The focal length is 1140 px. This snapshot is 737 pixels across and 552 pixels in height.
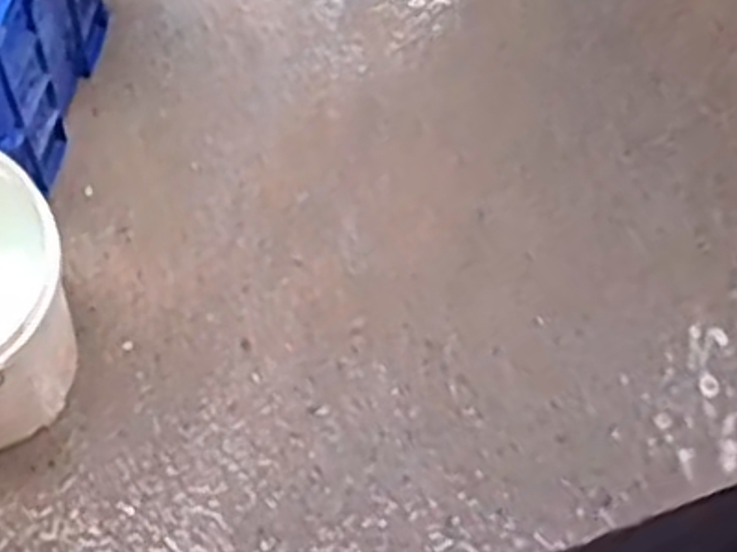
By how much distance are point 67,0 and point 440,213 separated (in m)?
0.605

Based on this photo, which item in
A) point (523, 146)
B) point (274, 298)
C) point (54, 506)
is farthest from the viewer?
point (523, 146)

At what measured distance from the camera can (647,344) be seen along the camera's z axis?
1.601 metres

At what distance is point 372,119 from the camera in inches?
68.39

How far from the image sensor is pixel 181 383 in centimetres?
152.8

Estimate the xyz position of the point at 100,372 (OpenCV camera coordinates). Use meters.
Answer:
(-0.363, 0.130, 1.516)

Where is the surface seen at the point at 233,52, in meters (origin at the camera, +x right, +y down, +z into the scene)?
(-0.210, -0.346, 1.759)

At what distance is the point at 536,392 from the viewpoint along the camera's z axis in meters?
1.563

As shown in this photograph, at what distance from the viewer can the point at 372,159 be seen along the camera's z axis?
5.589 feet

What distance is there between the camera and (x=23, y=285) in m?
1.270

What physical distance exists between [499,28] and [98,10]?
0.626m

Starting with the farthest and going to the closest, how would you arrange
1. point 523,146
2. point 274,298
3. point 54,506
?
point 523,146
point 274,298
point 54,506

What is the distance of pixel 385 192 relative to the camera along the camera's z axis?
66.20 inches

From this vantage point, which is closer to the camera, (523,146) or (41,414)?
(41,414)

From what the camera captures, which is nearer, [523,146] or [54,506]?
[54,506]

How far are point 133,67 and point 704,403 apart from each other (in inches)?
37.37

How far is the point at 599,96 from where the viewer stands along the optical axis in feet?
5.859

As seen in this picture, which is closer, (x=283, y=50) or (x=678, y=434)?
(x=678, y=434)

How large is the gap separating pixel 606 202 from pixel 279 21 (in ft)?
1.883

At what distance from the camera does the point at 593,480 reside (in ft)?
4.987

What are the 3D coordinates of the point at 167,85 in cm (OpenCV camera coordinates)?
(-30.6, -28.8, 171.2)

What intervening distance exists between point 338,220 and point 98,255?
0.347 m

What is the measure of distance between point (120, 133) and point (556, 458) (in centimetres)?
77.3
